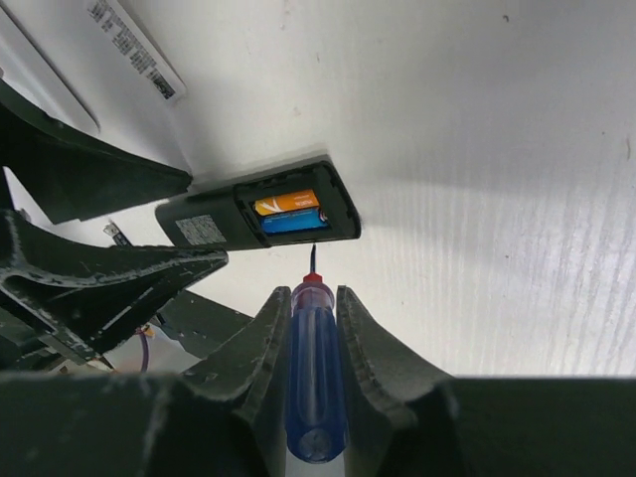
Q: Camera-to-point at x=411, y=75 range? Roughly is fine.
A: About 0.14 m from the camera.
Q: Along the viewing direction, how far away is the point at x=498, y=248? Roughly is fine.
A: Looks like 0.17 m.
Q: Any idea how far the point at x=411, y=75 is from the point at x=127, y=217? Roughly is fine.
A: About 0.28 m apart.
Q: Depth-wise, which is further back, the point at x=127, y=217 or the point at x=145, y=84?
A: The point at x=127, y=217 is the farther one.
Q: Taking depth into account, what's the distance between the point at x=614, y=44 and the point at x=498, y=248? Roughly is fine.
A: approx 0.08 m
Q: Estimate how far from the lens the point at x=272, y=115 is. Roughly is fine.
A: The camera is 0.19 m from the point at x=272, y=115.
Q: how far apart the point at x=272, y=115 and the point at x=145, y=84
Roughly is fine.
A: Straight line: 0.08 m.
